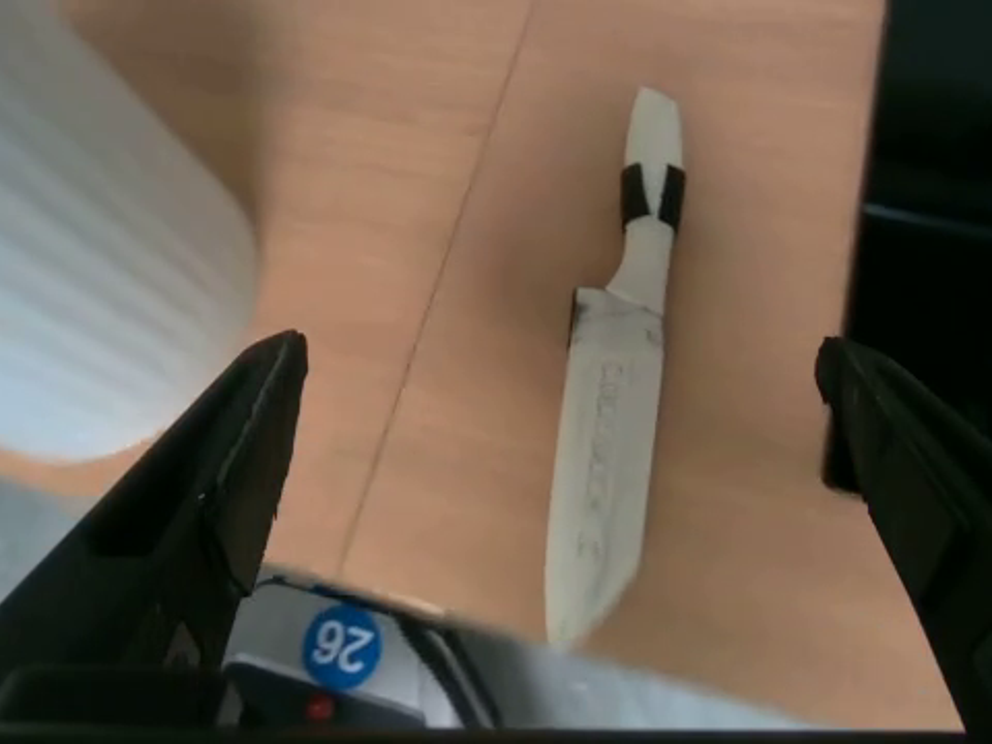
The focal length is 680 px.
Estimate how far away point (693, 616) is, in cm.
26.5
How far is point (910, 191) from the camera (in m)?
0.315
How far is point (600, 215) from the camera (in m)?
0.327
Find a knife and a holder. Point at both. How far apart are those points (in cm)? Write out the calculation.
Knife: at (614, 414), depth ≈ 28.6 cm
Holder: at (27, 246), depth ≈ 21.2 cm
Gap in the image plane ≈ 20.5 cm
Depth gap = 28.6 - 21.2 = 7.4 cm
Distance = sqrt(gap in the image plane^2 + depth gap^2) = sqrt(20.5^2 + 7.4^2) = 21.8 cm
